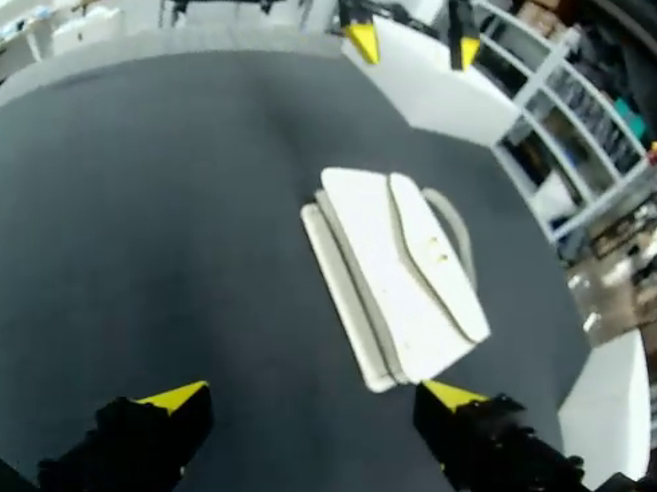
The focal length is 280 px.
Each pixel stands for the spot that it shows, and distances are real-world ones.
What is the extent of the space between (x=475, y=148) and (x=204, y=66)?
0.610 metres

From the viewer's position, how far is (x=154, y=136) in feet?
0.958

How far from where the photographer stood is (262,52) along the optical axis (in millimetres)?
511

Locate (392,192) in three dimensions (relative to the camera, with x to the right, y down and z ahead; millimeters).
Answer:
(64, -54, 277)

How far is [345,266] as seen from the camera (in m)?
0.264

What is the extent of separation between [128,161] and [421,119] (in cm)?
50.8

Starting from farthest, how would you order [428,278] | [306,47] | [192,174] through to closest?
1. [306,47]
2. [192,174]
3. [428,278]

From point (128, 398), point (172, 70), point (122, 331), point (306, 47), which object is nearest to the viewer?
point (128, 398)

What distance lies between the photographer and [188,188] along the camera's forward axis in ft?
0.878

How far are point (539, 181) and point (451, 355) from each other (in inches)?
119.01

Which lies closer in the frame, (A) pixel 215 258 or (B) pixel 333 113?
(A) pixel 215 258

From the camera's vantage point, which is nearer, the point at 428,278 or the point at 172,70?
the point at 428,278

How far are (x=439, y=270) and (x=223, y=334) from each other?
19.5cm

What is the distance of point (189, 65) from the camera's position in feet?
1.354

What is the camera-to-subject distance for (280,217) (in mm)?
287

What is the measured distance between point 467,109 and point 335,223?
48.2 cm

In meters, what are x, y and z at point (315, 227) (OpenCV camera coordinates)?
(-0.013, -0.019, 0.284)

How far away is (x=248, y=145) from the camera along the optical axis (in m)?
0.330

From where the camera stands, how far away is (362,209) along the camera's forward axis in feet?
0.820

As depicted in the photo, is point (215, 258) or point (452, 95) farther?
point (452, 95)

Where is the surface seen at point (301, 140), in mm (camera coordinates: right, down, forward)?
(-35, -145, 368)

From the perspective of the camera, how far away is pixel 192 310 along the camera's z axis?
20.7 cm

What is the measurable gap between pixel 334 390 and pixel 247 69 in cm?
53.7
